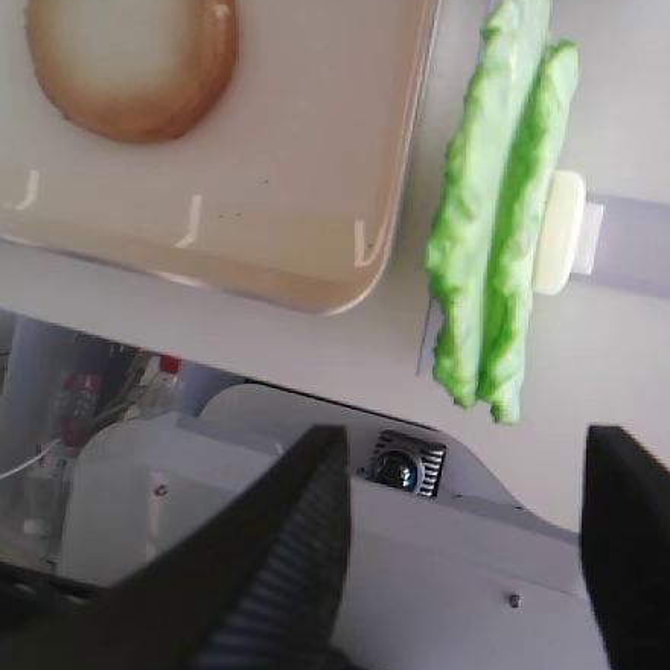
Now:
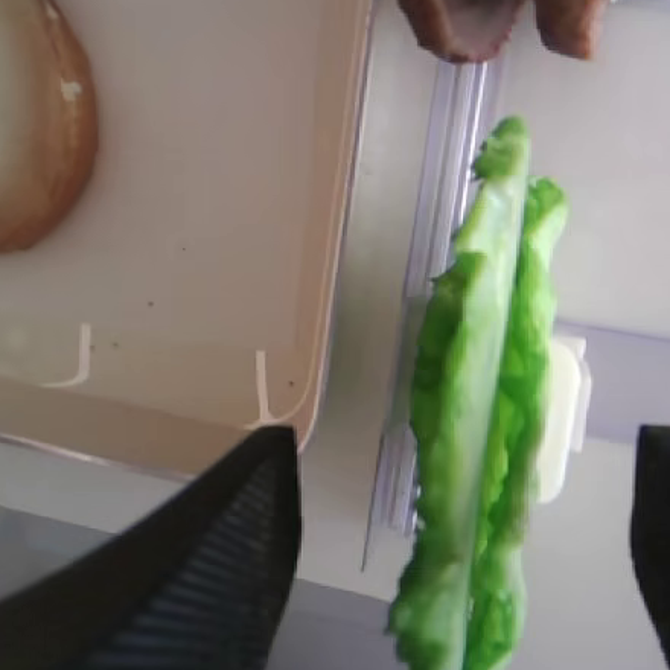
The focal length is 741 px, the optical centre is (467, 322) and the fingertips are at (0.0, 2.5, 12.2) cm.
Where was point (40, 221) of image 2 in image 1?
[191, 110]
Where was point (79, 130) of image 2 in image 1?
[225, 40]
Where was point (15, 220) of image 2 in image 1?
[173, 108]
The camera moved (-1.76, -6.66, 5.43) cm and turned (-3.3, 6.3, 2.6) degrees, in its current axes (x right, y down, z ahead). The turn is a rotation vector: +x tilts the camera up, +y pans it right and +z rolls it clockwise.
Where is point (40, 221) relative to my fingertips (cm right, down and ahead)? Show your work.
Same point in image 1: (191, 110)
Lens distortion: small
Without the rotation = (191, 110) rotated by (3.3, -6.3, -2.6) degrees = (76, 67)
Disparity in y = 67 - 221 = -154 px
Pixels from centre = 67 - 322 = -255 px
Depth = (focal length × move down - pixels from centre × move ahead) / disparity = (741 × (-6.66) - (-255) × 5.43) / (-154) = (-4935.06 - (-1384.65)) / (-154) = -3550.41 / (-154) = 23.1 cm
Right of the camera = (x - centre x) × depth / focal length = (40 - 467) × 23.1 / 741 = -13.3 cm
Down from the camera = (y - centre y) × depth / focal length = (221 - 322) × 23.1 / 741 = -3.1 cm
From the fingertips = (right, down, depth) - fingertips = (-13.3, -3.1, 23.1) - (0.0, 2.5, 12.2) = (-13.3, -5.6, 10.9) cm
Would the fingertips close on that exact spot? no
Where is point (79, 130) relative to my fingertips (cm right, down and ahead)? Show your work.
Same point in image 1: (225, 40)
Lens distortion: small
Without the rotation = (225, 40) rotated by (3.3, -6.3, -2.6) degrees = (109, -10)
Disparity in y = -10 - 130 = -140 px
Pixels from centre = -10 - 322 = -332 px
Depth = (focal length × move down - pixels from centre × move ahead) / disparity = (741 × (-6.66) - (-332) × 5.43) / (-140) = (-4935.06 - (-1802.76)) / (-140) = -3132.3 / (-140) = 22.4 cm
Right of the camera ≈ -11.6 cm
Down from the camera ≈ -5.7 cm
From the fingertips = (right, down, depth) - fingertips = (-11.6, -5.7, 22.4) - (0.0, 2.5, 12.2) = (-11.6, -8.2, 10.2) cm
Would the fingertips close on that exact spot? no
